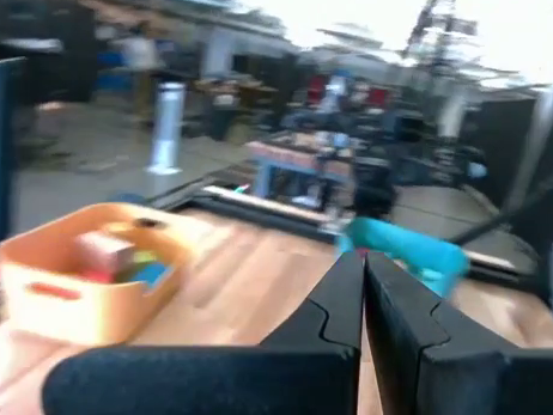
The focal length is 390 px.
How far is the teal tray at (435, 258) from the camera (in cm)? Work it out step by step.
Physical size ≈ 21.1 cm
Edge pixels: (345, 228), (461, 276)
Size in pixels = √((461 - 345)² + (276 - 228)²) = 126 px
Distance from the camera = focal length × physical size / size in pixels = 390 × 21.1 / 126 = 65.3 cm
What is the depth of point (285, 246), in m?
0.715
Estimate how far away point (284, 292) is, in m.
0.556
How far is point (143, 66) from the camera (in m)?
4.582
